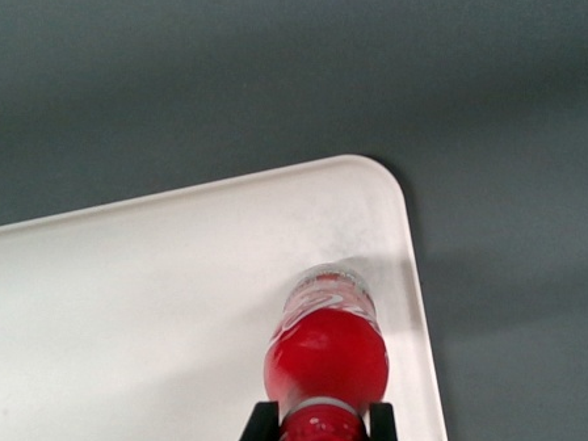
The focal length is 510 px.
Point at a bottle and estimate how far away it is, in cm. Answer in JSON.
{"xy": [326, 365], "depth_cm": 16.3}
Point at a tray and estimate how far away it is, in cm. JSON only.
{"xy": [96, 336], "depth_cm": 34.0}
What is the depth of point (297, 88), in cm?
30.8
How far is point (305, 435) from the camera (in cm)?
12.6
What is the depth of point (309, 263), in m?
0.326
